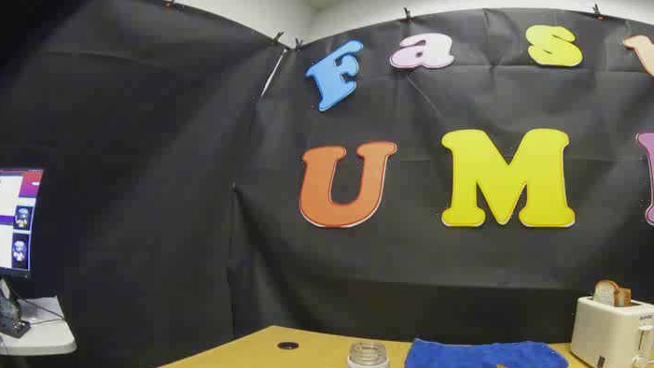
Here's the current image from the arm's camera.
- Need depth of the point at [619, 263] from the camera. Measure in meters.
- The point at [619, 263] sits 0.43 m from the camera.
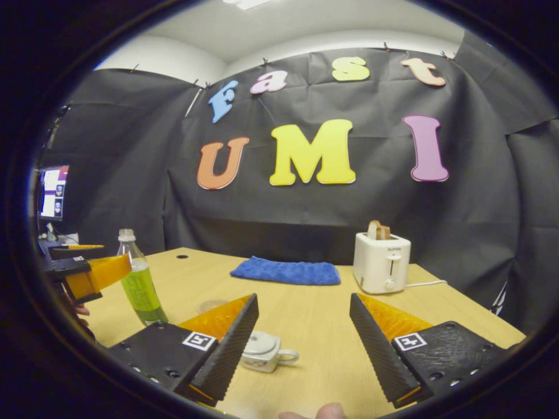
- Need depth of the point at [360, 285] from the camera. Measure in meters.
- The point at [360, 285] sits 0.44 m from the camera.
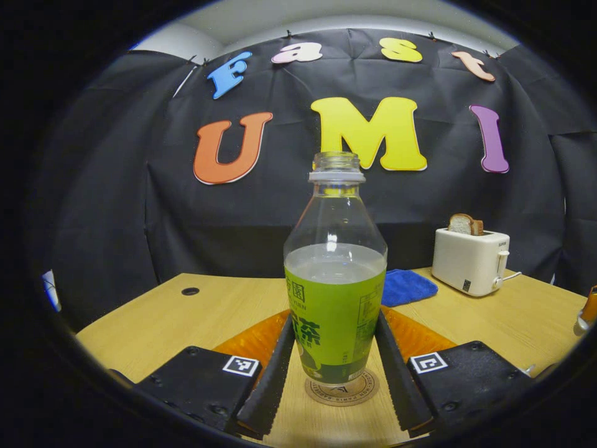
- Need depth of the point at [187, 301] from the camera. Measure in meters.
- The point at [187, 301] sits 0.39 m from the camera.
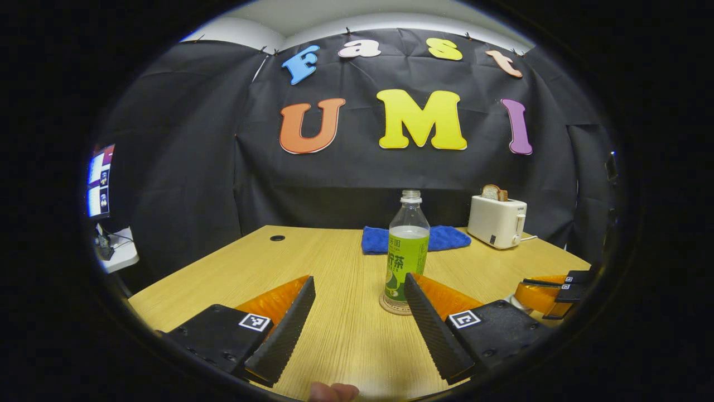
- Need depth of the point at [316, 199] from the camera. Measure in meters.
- The point at [316, 199] sits 0.67 m from the camera.
